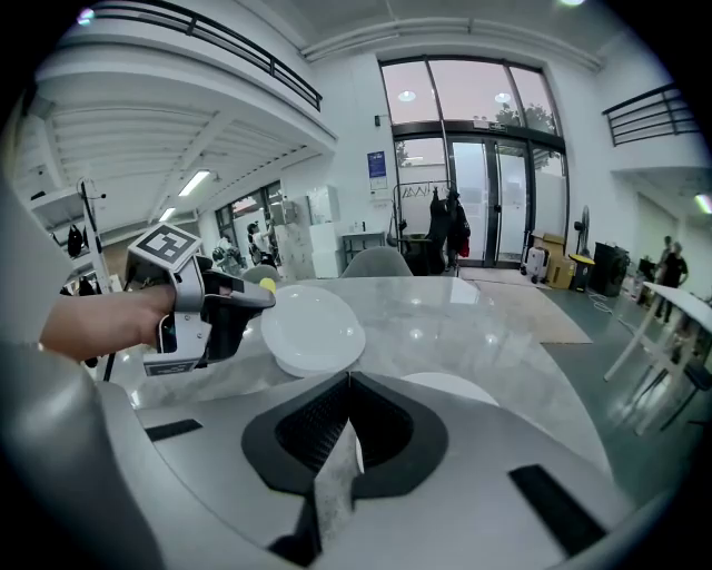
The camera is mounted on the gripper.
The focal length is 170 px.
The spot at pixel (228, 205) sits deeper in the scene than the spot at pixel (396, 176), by 1.53 m.
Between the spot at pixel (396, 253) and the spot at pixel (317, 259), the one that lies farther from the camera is the spot at pixel (317, 259).
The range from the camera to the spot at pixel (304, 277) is 3.42 m.
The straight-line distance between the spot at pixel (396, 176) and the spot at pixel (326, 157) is 1.38 m.
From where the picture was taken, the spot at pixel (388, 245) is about 2.90 m away.
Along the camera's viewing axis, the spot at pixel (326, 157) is 2.70 m out.
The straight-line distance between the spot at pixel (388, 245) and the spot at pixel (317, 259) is 1.32 m.
